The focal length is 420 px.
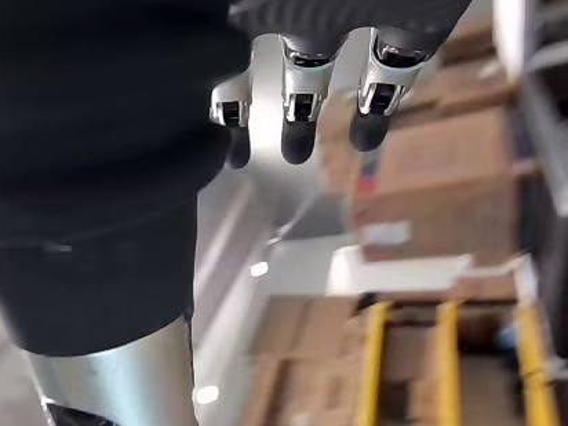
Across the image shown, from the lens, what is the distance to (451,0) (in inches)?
3.21

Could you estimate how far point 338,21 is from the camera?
0.258ft

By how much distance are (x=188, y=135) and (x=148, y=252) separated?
1.9 centimetres

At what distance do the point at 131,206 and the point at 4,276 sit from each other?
2.3 centimetres

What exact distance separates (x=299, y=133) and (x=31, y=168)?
0.525 feet

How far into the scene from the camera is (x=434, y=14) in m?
0.08

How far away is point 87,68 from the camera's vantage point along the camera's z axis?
42mm

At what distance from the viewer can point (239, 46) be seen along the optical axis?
2.19 inches

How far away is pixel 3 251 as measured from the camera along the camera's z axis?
0.05 metres

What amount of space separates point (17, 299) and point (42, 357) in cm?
1.3

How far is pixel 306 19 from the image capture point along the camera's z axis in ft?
0.26

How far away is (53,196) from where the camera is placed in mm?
48

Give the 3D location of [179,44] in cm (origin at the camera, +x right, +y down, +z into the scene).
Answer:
(-1.2, -1.8, 4.8)

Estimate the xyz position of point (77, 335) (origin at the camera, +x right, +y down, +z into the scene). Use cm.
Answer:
(-3.3, 2.0, 6.3)

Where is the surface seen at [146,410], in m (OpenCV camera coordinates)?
(-0.027, 0.039, 0.078)

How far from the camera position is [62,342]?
63mm

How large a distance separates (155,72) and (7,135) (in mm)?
18
